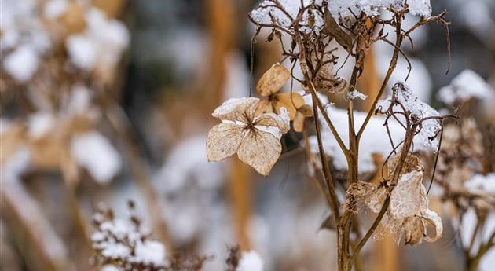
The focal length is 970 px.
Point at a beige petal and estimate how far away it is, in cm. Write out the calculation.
Position in the image: (408, 195)
Edges: (401, 217), (417, 171)
Apparent size = √((417 − 401)² + (217 − 171)²) = 49 px
Physical size ≈ 2.0 cm
Distance from the camera = focal length × physical size / apparent size = 970 × 2.0 / 49 = 39.6 cm
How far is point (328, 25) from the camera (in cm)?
41.8
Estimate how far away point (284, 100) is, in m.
0.454
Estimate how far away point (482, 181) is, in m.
0.547
